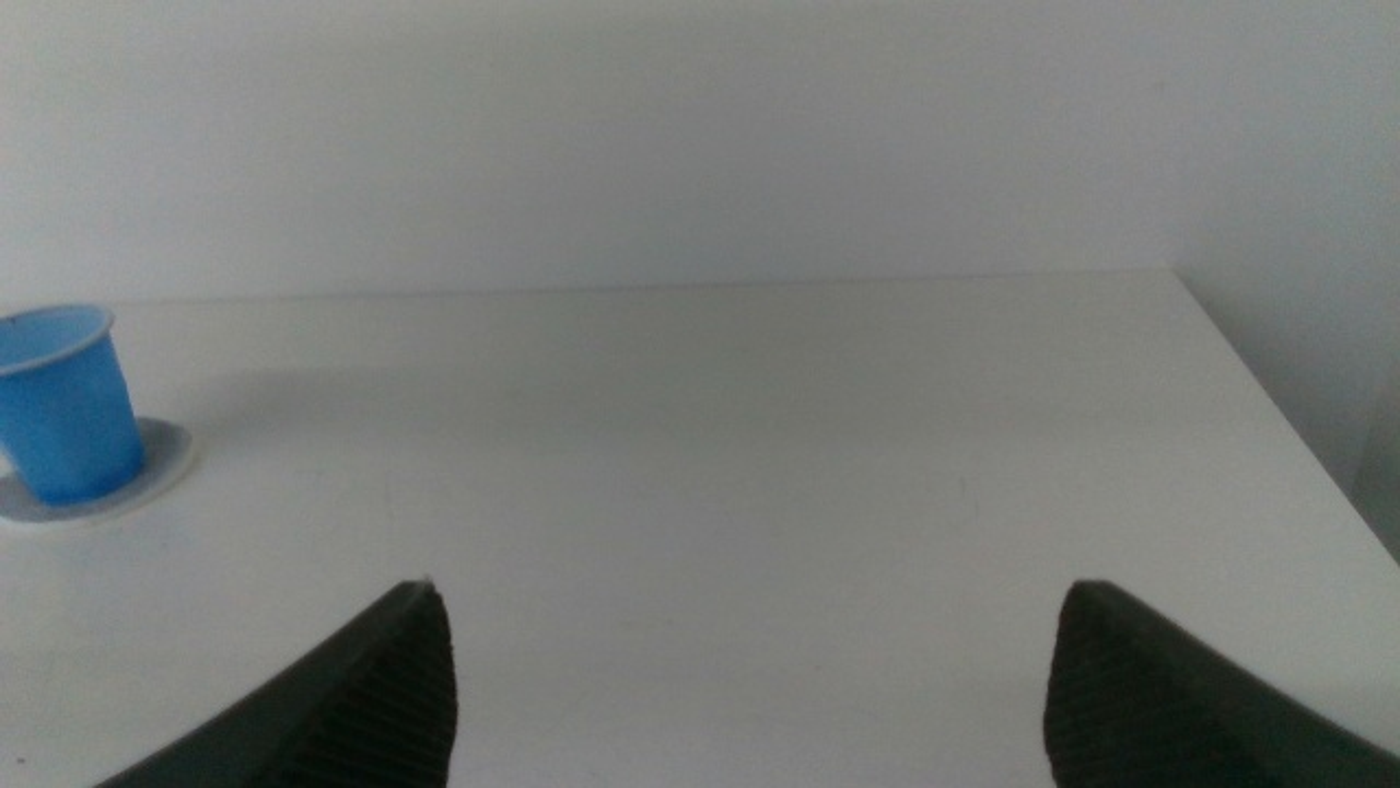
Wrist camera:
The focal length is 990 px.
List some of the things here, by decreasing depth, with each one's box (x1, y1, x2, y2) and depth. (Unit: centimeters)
gray saucer: [0, 418, 195, 532]; 50.7 cm
blue plastic cup: [0, 304, 144, 506]; 44.7 cm

